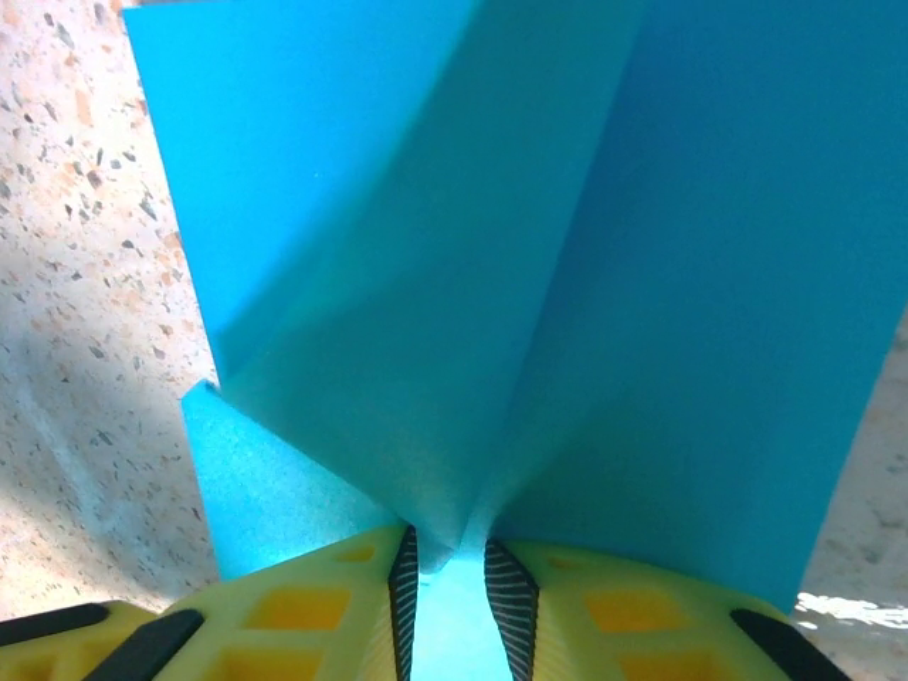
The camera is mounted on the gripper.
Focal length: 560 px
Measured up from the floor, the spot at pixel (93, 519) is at 0 centimetres.
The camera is 6 centimetres above the floor.
